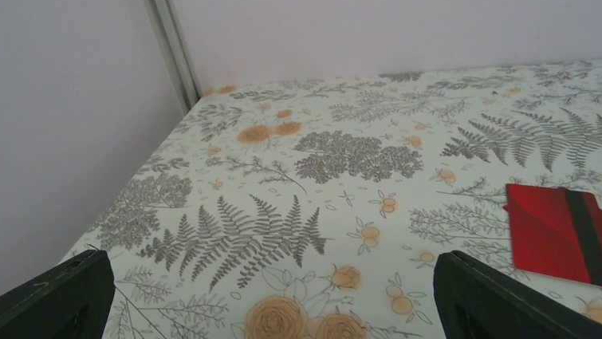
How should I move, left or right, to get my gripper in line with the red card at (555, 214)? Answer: Right, as far as I can tell.
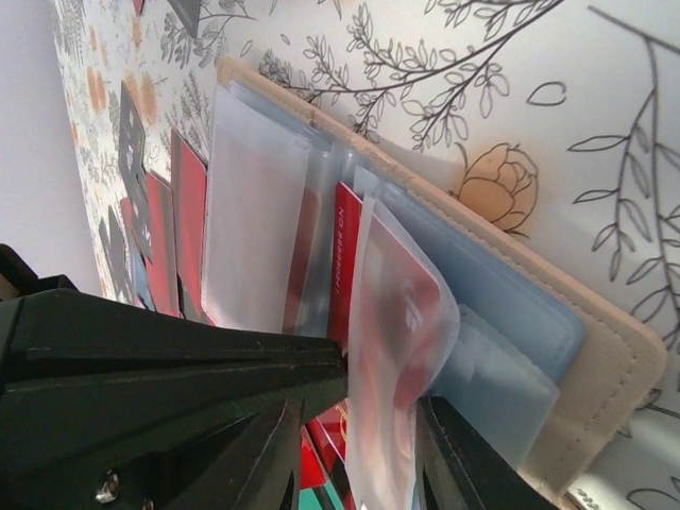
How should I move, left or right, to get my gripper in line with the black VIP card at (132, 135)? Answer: Left, as far as I can tell.
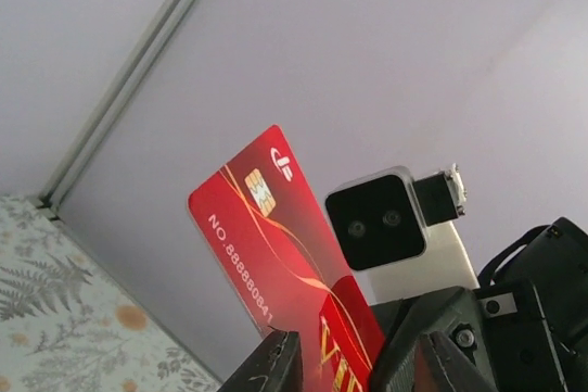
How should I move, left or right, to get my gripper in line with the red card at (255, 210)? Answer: Left, as far as I can tell.
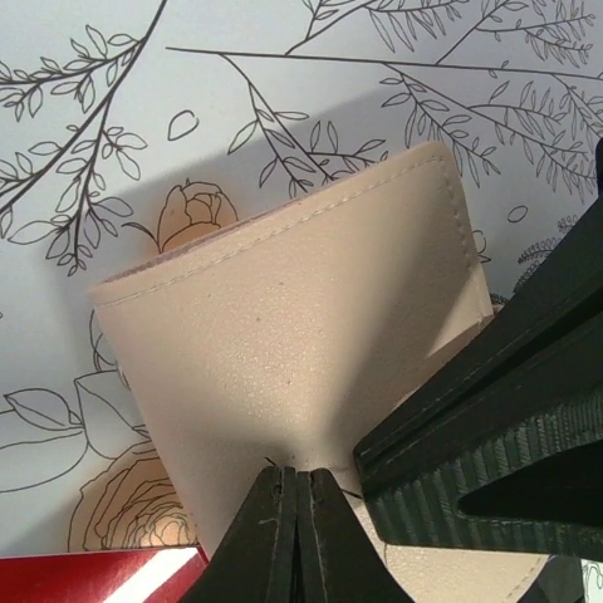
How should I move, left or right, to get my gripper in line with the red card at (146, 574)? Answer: Left, as far as I can tell.
